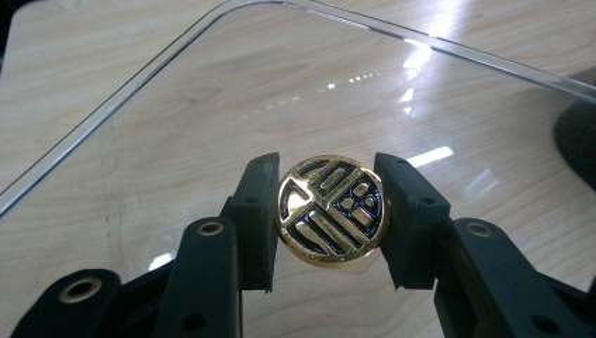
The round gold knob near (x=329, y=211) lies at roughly 9.3 cm from the camera.
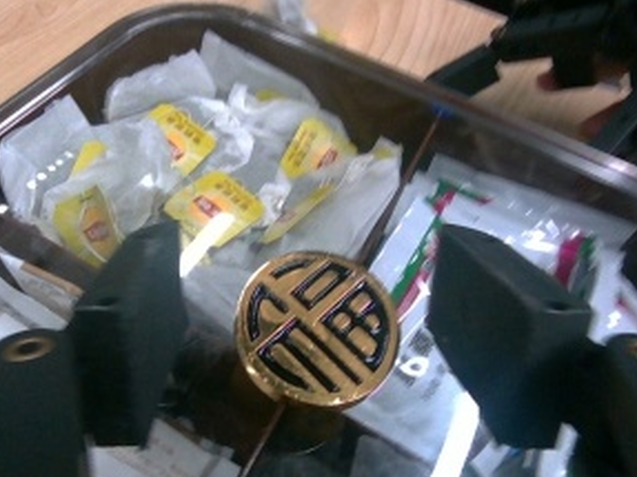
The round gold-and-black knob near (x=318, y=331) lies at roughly 9.4 cm from the camera.
